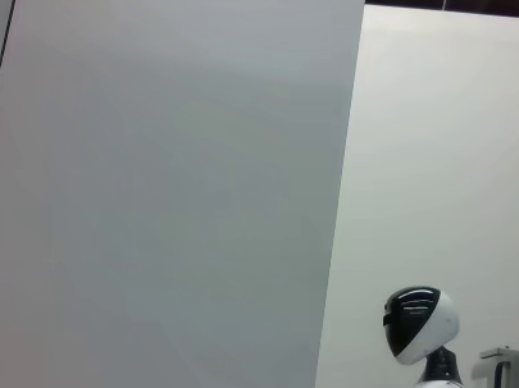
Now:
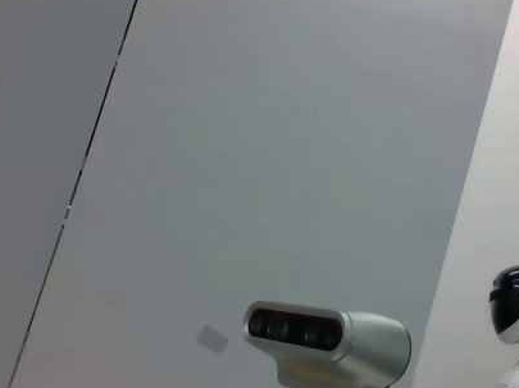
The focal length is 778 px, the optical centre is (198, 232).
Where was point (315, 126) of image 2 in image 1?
[189, 190]
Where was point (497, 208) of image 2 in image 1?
[381, 232]
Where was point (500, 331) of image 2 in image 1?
[396, 353]
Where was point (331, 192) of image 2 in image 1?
[211, 255]
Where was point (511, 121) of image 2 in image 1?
[383, 149]
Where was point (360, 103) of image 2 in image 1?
[229, 164]
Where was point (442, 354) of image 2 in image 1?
[348, 380]
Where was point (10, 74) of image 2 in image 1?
out of view
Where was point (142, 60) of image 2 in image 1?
[9, 141]
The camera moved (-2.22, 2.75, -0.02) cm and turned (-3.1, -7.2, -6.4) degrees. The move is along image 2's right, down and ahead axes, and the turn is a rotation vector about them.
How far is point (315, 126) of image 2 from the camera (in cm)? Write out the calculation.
In image 1: (189, 190)
Lens distortion: small
With the camera's turn undone = (189, 190) rotated by (3.1, 7.2, 6.4) degrees = (294, 152)
Parallax in y = 152 − 126 = 26 px
Pixels from centre = 152 − 232 = -80 px
Depth = (focal length × move down − pixels from centre × move ahead) ÷ parallax = (778 × 2.75 − (-80) × (-0.02)) ÷ 26 = (2139.5 − 1.6) ÷ 26 = 2137.9 ÷ 26 = 82.2 cm
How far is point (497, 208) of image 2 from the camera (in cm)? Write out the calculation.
In image 1: (381, 232)
Lens distortion: small
With the camera's turn undone = (381, 232) rotated by (3.1, 7.2, 6.4) degrees = (489, 216)
Parallax in x = 489 − 497 = -8 px, too small to triangulate
Estimated depth ≈ 267.8 cm
